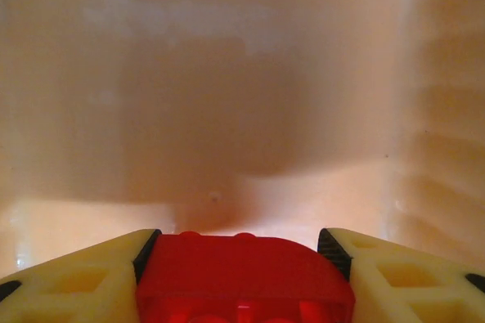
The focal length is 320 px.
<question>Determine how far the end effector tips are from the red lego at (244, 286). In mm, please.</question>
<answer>27 millimeters</answer>
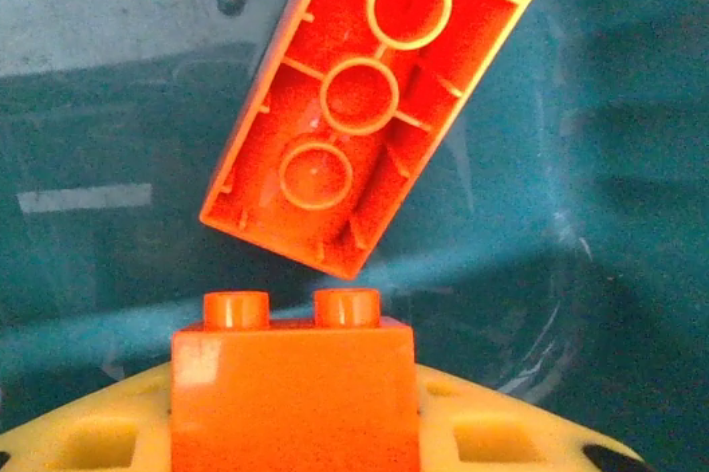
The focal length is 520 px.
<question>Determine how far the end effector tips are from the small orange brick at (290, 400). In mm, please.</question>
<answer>33 millimeters</answer>
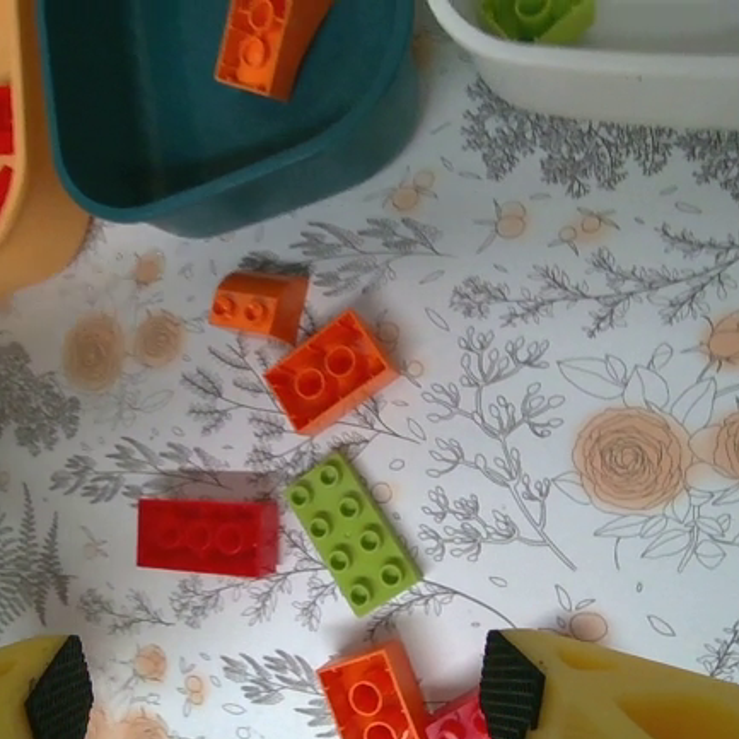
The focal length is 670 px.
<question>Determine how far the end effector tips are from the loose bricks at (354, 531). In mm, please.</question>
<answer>190 millimeters</answer>
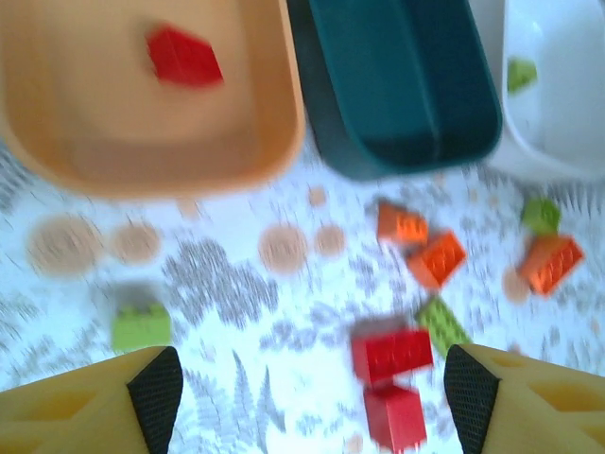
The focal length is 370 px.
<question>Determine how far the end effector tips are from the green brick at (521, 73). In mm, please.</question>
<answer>436 millimeters</answer>
